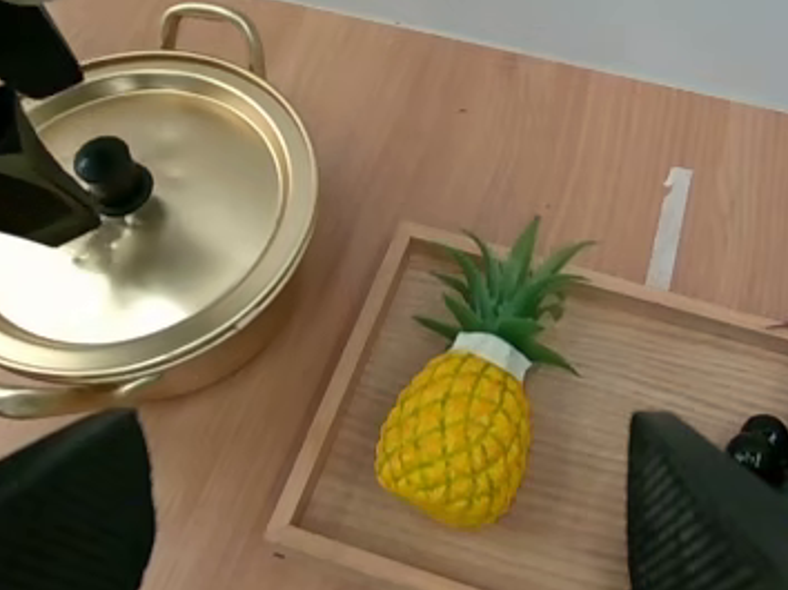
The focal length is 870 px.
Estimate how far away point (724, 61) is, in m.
0.48
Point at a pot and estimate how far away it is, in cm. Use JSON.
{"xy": [127, 315], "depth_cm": 34.3}
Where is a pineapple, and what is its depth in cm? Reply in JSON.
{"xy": [452, 446], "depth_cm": 32.1}
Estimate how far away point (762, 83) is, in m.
0.48
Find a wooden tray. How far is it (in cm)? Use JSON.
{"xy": [542, 571], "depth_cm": 34.9}
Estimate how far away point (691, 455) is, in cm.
10.0
